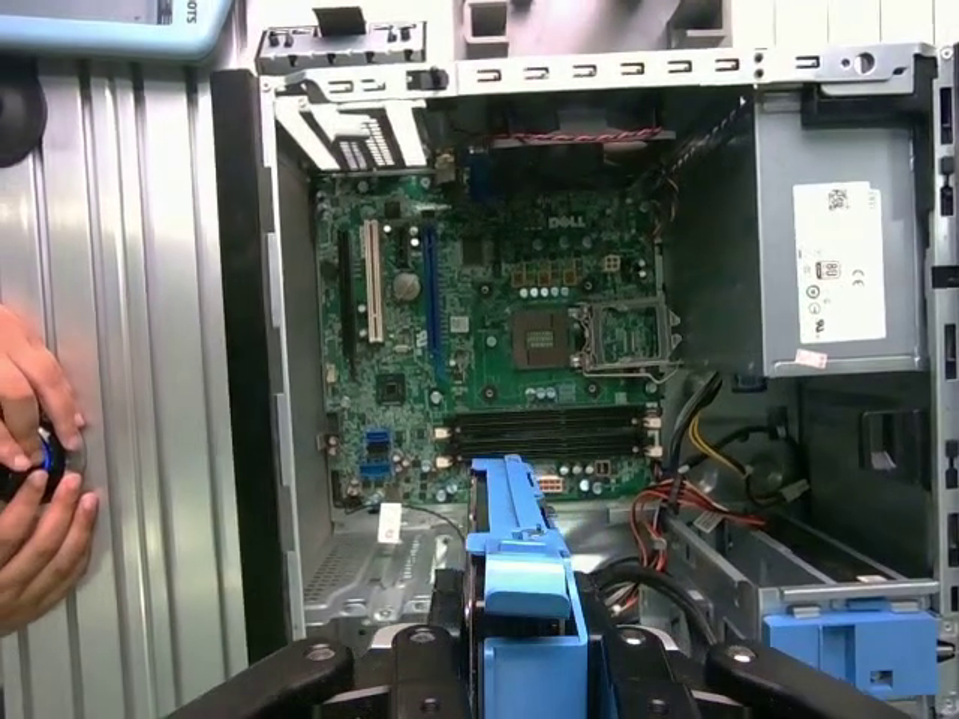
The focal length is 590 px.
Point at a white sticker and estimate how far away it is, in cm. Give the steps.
Location: (841, 270)
Edges: (836, 183), (844, 340)
Size in pixels = √((844 − 836)² + (340 − 183)²) = 157 px
Real size ≈ 7.7 cm
Distance = focal length × real size / size in pixels = 590 × 7.7 / 157 = 28.9 cm
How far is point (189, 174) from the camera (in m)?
0.442
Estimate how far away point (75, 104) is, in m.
0.439
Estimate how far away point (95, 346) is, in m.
0.446
